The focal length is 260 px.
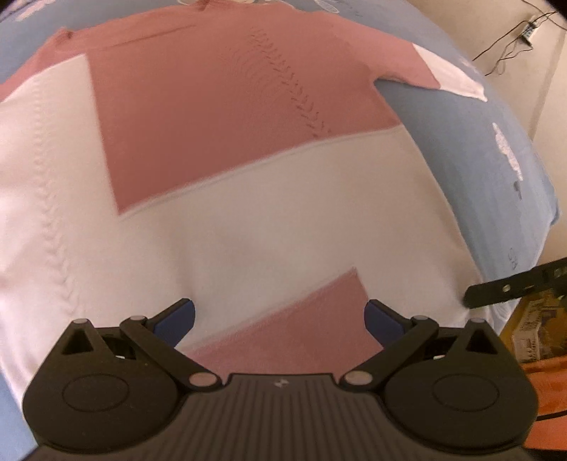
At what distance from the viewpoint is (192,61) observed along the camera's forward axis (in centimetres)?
20.1

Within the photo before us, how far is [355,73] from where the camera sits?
10.18 inches

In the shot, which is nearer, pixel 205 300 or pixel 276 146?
pixel 205 300

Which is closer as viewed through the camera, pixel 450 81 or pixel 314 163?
pixel 314 163

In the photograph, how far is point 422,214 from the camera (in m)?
0.231

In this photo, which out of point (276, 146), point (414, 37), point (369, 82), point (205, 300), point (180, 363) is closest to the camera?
point (180, 363)

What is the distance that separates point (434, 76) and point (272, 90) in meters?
0.335

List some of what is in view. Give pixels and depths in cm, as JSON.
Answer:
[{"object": "pink-and-white sweater", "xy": [248, 198], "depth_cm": 18.3}, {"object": "blue bedsheet", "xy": [471, 149], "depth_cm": 31.1}]

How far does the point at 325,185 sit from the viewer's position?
8.03 inches

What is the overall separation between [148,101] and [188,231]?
120 mm

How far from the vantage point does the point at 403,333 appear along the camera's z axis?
0.091 metres

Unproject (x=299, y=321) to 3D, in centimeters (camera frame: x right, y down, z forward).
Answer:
(1.3, 5.6, 17.2)

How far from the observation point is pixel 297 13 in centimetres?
27.2

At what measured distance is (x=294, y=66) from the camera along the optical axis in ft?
0.765

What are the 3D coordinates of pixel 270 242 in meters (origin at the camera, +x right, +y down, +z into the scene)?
(-0.007, 0.002, 0.180)

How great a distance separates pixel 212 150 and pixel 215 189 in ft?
0.107

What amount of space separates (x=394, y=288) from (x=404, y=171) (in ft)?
0.391

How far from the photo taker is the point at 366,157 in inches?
8.90
